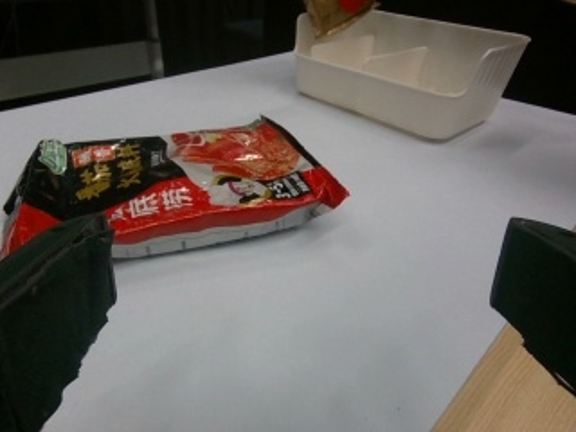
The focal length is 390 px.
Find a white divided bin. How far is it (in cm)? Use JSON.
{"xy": [413, 71], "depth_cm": 49.0}
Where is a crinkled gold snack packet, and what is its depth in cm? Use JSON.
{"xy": [333, 22], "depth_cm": 44.4}
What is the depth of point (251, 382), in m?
0.181
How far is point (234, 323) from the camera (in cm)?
20.9
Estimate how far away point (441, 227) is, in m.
0.285
